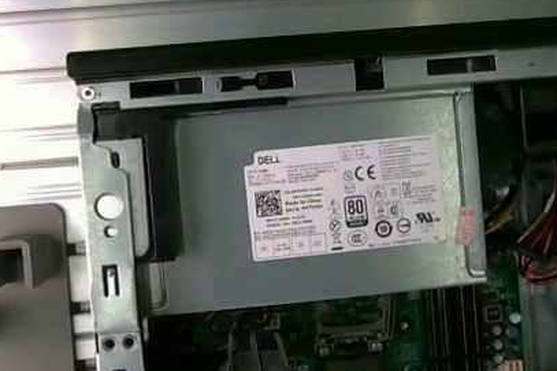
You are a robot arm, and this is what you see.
In the real world, the longest dimension of the white rectangular label is about 8 cm.
For the white rectangular label, the width is 4 cm.
